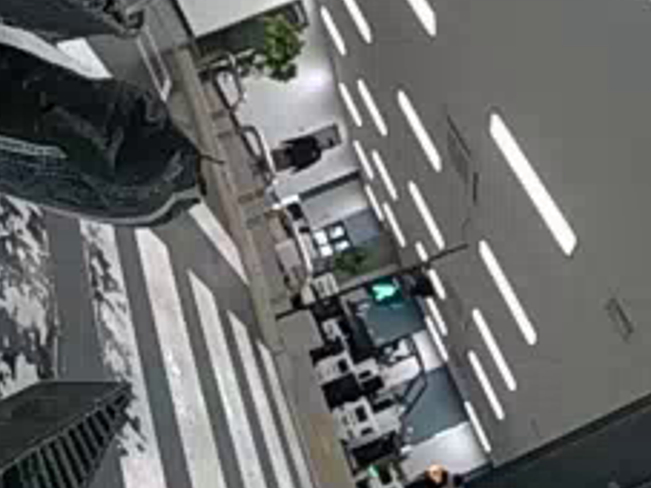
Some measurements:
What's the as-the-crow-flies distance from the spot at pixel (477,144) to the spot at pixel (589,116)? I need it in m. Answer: Approximately 2.260 m.
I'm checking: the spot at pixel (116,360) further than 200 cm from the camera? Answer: yes
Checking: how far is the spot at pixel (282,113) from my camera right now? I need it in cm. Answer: The depth is 819.0 cm.
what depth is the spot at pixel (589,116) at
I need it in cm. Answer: Estimated at 346.7 cm.
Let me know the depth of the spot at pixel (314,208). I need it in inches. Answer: The camera is 330.0 in from the spot at pixel (314,208).
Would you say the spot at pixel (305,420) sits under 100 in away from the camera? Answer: no
